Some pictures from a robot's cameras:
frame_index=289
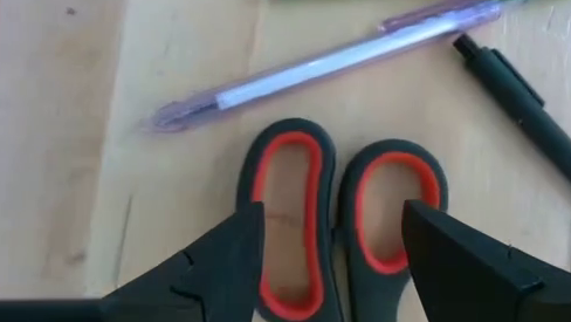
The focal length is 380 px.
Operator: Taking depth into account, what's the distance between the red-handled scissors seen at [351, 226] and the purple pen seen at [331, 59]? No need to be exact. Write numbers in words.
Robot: six centimetres
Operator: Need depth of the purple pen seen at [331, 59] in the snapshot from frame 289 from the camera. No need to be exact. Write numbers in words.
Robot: thirteen centimetres
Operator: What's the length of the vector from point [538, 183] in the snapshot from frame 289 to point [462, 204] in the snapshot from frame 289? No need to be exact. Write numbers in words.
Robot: three centimetres
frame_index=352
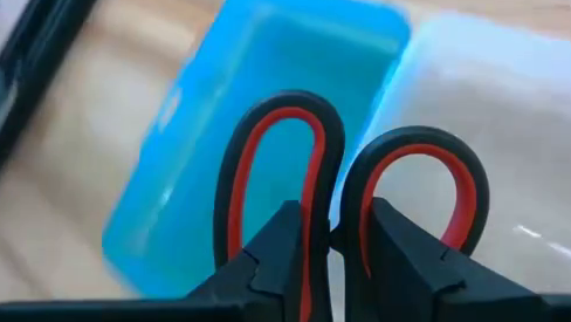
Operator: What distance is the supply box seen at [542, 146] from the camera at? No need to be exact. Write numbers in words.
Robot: nineteen centimetres
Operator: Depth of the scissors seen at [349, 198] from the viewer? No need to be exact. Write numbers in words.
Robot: ten centimetres
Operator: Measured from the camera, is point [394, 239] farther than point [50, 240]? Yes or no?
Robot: no
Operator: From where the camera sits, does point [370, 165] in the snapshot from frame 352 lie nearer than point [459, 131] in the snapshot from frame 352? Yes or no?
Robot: yes
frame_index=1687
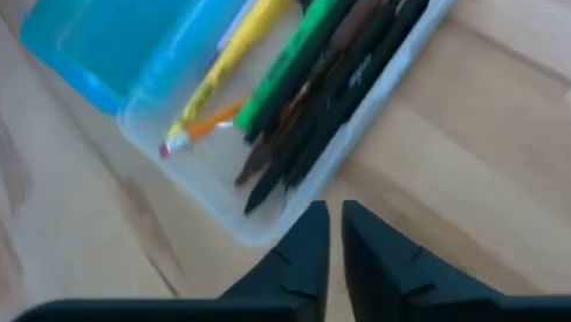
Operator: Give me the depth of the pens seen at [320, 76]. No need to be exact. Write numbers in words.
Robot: twenty-one centimetres
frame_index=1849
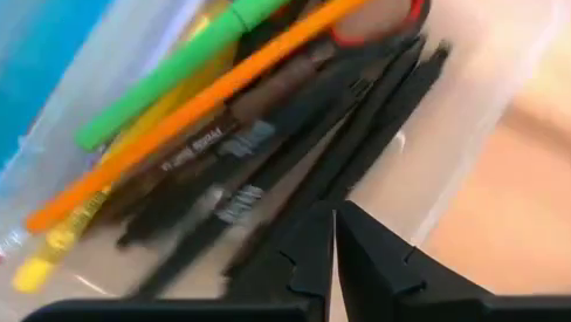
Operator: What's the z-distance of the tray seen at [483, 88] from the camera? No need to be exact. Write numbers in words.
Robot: seventeen centimetres
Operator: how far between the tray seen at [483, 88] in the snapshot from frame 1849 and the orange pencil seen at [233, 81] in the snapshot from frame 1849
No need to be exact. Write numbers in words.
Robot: eleven centimetres
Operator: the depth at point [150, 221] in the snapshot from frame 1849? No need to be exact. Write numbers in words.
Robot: seventeen centimetres
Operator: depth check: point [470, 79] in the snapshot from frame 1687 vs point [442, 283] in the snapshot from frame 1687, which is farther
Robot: point [470, 79] in the snapshot from frame 1687
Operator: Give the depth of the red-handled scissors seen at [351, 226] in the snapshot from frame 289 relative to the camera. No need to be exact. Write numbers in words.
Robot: thirteen centimetres
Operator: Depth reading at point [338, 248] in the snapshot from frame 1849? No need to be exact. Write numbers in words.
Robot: nine centimetres
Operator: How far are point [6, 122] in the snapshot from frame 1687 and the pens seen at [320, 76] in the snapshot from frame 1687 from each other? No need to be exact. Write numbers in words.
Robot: thirty centimetres
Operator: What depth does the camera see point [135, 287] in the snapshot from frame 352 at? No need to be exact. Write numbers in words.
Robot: twenty-seven centimetres
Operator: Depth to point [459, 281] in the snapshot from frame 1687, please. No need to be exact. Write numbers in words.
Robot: six centimetres
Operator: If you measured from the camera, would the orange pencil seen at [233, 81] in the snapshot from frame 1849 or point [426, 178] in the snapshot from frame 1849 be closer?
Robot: the orange pencil seen at [233, 81] in the snapshot from frame 1849
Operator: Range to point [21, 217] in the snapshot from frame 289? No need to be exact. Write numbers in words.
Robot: thirteen centimetres
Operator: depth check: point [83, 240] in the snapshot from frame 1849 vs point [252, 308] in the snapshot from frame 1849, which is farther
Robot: point [83, 240] in the snapshot from frame 1849
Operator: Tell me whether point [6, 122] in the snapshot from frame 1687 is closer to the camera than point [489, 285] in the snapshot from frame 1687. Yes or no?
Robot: no
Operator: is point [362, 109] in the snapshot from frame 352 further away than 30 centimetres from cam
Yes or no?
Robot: no
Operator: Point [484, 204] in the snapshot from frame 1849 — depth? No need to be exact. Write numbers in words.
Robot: seventeen centimetres
